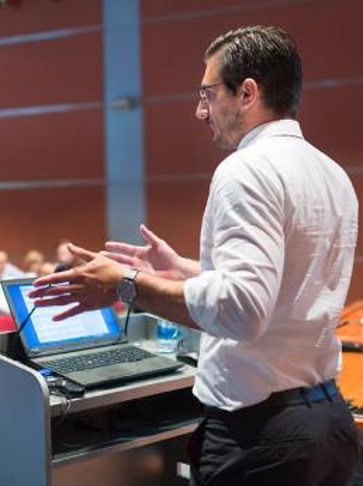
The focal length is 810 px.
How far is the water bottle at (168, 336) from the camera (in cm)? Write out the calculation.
Endpoints: (168, 321), (168, 352)
Physical span ≈ 10.9 cm
Span in the image = 352 - 321 = 31 px
Depth = focal length · physical span / span in the image = 810 · 10.9 / 31 = 284.8 cm
